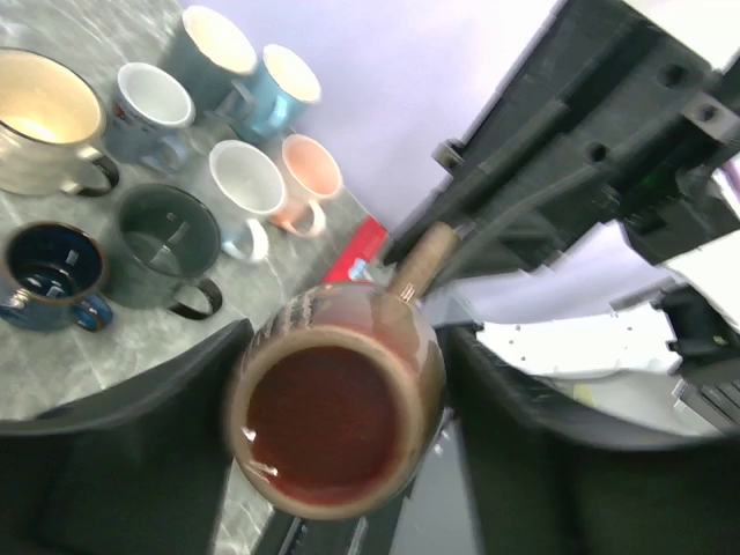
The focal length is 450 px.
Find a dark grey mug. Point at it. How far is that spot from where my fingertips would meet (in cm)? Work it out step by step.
Where the fingertips would meet: pixel (350, 334), depth: about 14.9 cm
Dark grey mug: pixel (163, 237), depth: about 44.9 cm
Ahead = object depth - fingertip depth = 44.9 - 14.9 = 30.0 cm
Right of the fingertips: about -19.8 cm
Down from the fingertips: about -6.0 cm
Total distance = sqrt(ahead^2 + right^2 + down^2) = sqrt(30.0^2 + (-19.8)^2 + (-6.0)^2) = 36.4 cm
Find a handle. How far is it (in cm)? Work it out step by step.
Position in the image: (433, 249)
Edges: (410, 253), (436, 271)
Size in the image = sqrt((436 - 410)^2 + (271 - 253)^2) = 32 px
True size: about 1.0 cm
Depth = focal length * true size / size in the image = 450 * 1.0 / 32 = 14.1 cm
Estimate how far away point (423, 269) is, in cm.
15.0
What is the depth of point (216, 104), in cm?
52.3
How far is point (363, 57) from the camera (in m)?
0.651
